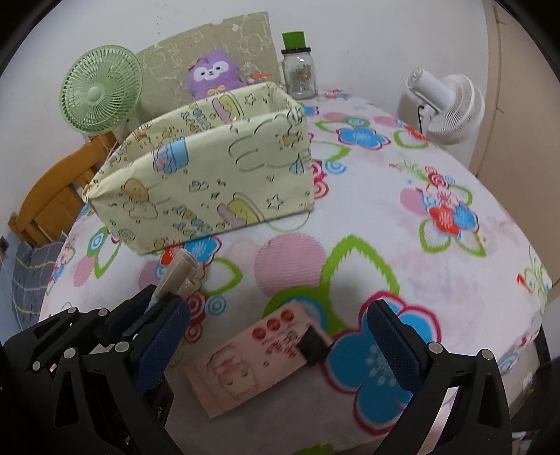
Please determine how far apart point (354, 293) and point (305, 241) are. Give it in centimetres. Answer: About 6.0 cm apart.
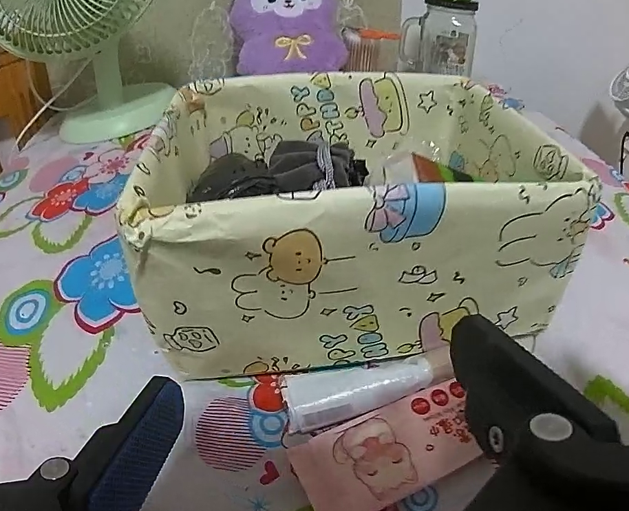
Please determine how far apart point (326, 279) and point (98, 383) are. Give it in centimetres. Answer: About 13.6 cm apart.
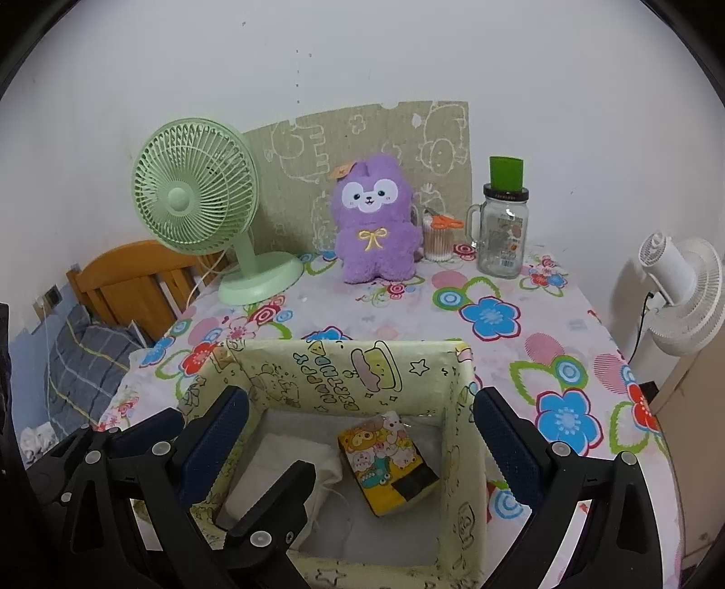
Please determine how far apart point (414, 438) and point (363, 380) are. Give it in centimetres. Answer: About 6.9 cm apart.
